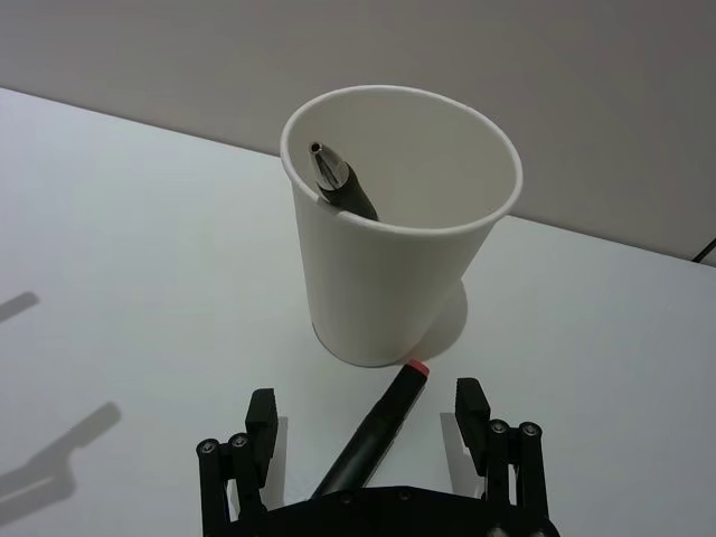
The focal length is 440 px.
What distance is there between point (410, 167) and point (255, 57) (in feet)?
0.50

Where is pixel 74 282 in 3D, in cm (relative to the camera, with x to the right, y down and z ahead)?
(-17.1, 0.8, 26.7)

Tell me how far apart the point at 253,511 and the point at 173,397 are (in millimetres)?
120

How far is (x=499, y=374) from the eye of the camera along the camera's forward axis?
25.4cm

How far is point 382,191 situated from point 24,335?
21.4 cm

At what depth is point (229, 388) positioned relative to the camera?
0.24 meters

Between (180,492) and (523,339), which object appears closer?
(180,492)

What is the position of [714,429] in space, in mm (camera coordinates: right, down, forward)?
(204, 91, 248)

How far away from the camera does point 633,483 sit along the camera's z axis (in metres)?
0.23

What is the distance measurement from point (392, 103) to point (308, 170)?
0.164 feet

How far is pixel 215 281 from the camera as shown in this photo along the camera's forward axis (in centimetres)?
27.5

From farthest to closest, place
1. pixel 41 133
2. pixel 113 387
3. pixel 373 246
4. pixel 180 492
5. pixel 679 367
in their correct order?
1. pixel 41 133
2. pixel 679 367
3. pixel 113 387
4. pixel 180 492
5. pixel 373 246

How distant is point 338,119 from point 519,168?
0.259 ft

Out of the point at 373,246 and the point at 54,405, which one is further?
the point at 54,405

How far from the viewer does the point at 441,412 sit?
0.24 meters

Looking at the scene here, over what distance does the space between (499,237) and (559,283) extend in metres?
0.05

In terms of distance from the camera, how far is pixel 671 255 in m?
0.32

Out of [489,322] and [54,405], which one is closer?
[54,405]

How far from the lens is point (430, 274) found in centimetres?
16.8

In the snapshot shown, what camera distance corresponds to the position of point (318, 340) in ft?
0.84

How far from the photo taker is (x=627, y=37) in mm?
222

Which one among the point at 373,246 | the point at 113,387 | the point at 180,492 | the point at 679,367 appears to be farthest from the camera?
the point at 679,367

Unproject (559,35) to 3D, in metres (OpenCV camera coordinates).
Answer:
(0.108, -0.123, 0.230)
